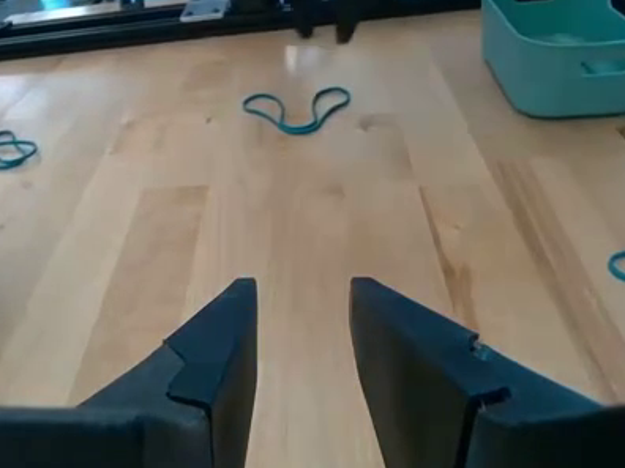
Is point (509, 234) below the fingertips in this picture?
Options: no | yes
no
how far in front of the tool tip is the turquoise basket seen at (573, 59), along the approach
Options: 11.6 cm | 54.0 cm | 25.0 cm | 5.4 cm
25.0 cm
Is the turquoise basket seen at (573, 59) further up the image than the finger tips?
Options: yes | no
yes
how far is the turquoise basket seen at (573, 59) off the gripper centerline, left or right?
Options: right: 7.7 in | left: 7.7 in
right: 7.7 in
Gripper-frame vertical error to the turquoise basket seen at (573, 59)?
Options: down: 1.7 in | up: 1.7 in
up: 1.7 in
